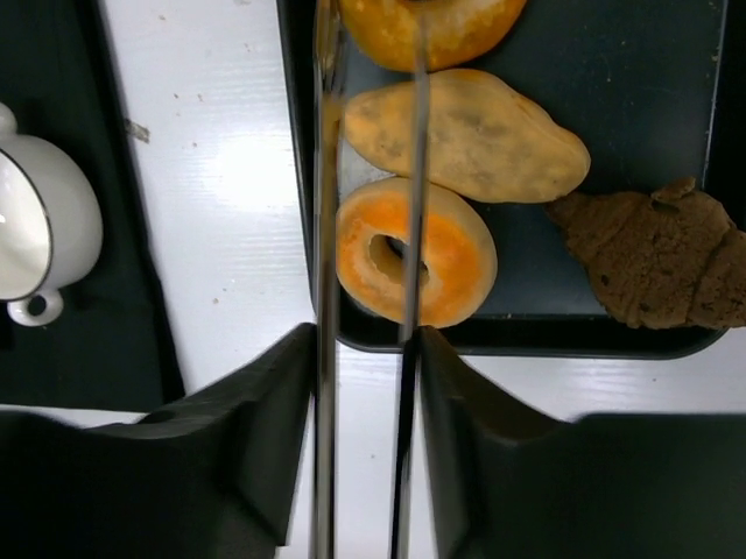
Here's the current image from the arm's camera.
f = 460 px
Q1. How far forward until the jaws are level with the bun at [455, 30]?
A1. 145 mm.

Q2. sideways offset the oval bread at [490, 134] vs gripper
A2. 57 mm to the right.

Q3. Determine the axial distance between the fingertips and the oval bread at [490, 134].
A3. 115 mm.

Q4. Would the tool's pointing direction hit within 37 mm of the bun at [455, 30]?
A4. No.

